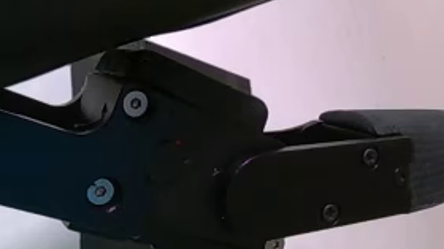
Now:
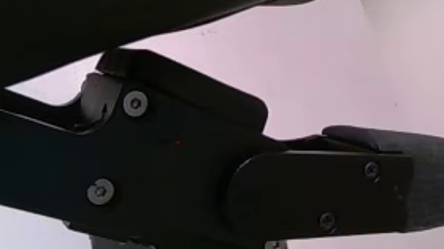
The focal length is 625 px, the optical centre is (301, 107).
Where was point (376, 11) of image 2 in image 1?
out of view
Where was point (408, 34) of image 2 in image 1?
out of view
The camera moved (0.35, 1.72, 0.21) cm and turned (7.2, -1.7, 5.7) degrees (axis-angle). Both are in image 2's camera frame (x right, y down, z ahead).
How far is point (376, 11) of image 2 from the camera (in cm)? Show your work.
Match in image 1: out of view, so can't triangulate
Estimated depth ≈ 53.8 cm
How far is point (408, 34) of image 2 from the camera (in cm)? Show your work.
Match in image 1: out of view, so can't triangulate
Estimated depth ≈ 52.8 cm
